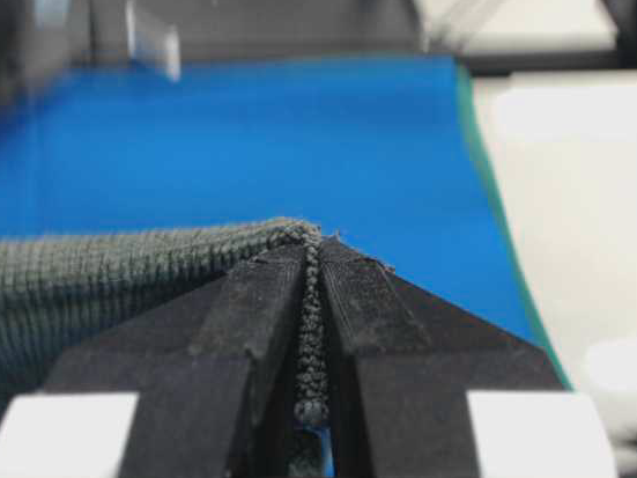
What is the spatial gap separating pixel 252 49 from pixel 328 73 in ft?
0.15

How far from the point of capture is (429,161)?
391mm

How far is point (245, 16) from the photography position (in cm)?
42.3

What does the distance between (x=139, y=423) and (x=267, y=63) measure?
0.36 meters

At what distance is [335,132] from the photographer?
15.30 inches

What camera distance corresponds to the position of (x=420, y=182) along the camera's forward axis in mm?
382

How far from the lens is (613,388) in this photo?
1.146 ft

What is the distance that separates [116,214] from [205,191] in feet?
0.14

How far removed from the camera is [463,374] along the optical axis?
0.08 m

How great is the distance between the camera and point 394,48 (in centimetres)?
43.2

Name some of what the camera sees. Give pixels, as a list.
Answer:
- pale floor (576,189)

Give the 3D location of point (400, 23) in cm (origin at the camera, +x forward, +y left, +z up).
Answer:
(44.5, -5.0, 13.0)

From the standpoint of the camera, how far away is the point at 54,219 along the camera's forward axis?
13.02 inches

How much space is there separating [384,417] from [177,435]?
2.0cm

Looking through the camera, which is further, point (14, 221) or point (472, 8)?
point (472, 8)

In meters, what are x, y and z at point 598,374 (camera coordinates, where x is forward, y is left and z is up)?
(0.352, -0.133, -0.064)

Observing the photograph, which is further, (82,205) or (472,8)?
(472,8)
